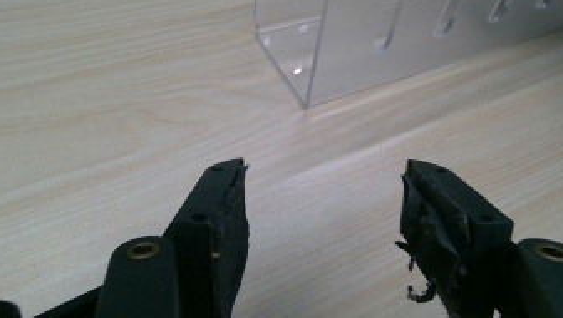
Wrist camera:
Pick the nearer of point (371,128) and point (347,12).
point (347,12)
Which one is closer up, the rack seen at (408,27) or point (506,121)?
the rack seen at (408,27)
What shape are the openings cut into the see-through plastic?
They are long, narrow slots with rounded ends.
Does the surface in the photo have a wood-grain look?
Yes, a pale wood grain
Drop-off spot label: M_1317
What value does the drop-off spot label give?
The drop-off spot label gives M_1317.
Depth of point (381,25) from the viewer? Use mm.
161 mm
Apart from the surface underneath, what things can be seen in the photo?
Two black gripper fingers and a clear plastic piece
